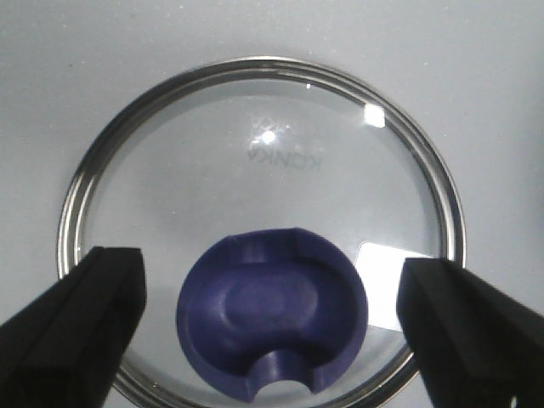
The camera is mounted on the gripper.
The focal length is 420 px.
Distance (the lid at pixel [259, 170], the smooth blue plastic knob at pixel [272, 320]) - 69mm
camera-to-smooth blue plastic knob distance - 135mm
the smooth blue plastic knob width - 60mm
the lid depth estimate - 183mm
